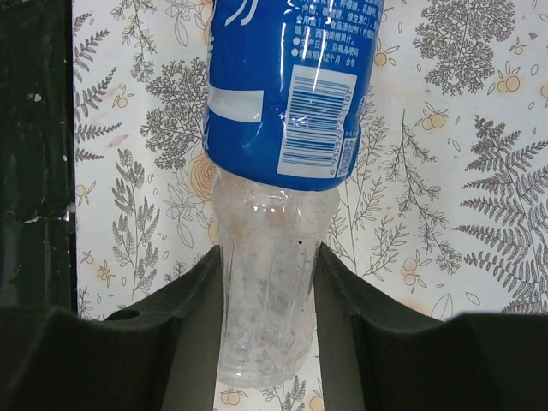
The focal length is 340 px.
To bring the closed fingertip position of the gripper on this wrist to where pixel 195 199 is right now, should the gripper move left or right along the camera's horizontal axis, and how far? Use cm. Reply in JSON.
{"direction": "left", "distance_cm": 5.6}

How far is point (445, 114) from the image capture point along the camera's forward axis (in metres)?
0.241

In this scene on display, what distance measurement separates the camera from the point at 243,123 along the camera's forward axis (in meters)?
0.105

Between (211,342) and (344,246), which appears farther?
(344,246)

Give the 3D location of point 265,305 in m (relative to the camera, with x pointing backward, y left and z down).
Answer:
(-0.135, 0.003, 0.038)

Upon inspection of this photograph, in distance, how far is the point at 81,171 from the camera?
25.1 cm

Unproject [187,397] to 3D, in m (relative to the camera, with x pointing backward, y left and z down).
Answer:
(-0.076, 0.020, 0.043)

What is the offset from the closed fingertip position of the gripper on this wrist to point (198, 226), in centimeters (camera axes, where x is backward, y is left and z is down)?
(-9.7, 5.4, -0.7)

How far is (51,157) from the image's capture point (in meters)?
0.256

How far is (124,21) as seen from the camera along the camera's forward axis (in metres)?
0.253

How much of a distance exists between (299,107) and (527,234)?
0.734ft

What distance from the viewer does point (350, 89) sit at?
10.3cm

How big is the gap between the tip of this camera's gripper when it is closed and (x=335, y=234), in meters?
0.103

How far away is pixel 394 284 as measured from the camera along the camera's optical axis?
0.784 feet

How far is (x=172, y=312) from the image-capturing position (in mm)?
75

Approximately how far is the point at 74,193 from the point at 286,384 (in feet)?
0.695

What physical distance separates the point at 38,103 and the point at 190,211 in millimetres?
147

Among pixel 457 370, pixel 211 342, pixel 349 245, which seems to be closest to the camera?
pixel 457 370

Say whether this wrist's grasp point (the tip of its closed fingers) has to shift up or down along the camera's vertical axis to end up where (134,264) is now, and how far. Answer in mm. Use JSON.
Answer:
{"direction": "down", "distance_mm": 21}

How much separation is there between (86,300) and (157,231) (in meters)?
0.075

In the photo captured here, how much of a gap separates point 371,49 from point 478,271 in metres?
0.199

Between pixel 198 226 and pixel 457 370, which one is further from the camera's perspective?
pixel 198 226

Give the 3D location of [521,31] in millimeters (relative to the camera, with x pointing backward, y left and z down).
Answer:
(-240, -178, -128)

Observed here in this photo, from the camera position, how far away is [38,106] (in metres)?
0.257

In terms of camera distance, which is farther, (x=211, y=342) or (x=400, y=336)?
(x=211, y=342)

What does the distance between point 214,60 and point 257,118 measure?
0.025 meters

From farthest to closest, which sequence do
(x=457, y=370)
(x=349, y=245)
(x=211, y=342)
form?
(x=349, y=245), (x=211, y=342), (x=457, y=370)
